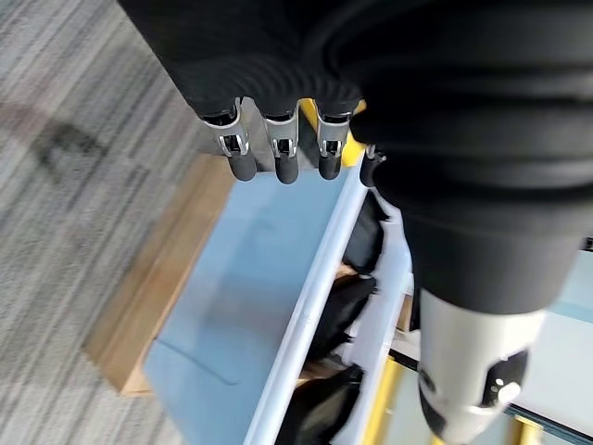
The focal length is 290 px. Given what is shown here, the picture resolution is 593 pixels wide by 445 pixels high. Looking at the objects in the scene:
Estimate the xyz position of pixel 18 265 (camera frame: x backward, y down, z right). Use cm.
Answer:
(-46.5, 4.2, -45.5)

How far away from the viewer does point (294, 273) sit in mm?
352

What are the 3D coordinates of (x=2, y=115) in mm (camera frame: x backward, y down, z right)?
(-437, -190, -459)

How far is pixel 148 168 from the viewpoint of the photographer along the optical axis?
585 mm

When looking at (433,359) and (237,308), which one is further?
(237,308)

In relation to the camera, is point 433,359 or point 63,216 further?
point 63,216

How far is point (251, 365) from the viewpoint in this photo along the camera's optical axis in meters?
0.330

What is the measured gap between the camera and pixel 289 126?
142 millimetres

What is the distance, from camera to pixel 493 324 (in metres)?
0.067

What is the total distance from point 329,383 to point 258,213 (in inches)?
11.76

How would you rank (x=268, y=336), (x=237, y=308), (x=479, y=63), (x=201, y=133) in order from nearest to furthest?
(x=479, y=63) < (x=268, y=336) < (x=237, y=308) < (x=201, y=133)

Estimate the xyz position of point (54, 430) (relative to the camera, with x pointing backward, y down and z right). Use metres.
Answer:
(-0.525, 0.349, -0.454)

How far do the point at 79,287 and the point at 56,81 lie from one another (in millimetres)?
353

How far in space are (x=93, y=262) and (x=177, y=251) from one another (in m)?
0.156

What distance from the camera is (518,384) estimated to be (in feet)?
0.257

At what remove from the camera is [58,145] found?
48.8 cm

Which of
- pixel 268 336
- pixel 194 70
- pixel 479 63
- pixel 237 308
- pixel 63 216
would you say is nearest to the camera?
pixel 479 63

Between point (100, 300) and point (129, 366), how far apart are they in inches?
6.39

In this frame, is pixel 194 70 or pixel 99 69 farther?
pixel 99 69

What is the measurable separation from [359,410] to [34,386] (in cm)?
57.1

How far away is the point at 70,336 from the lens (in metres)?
0.526

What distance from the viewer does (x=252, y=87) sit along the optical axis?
7.9 centimetres
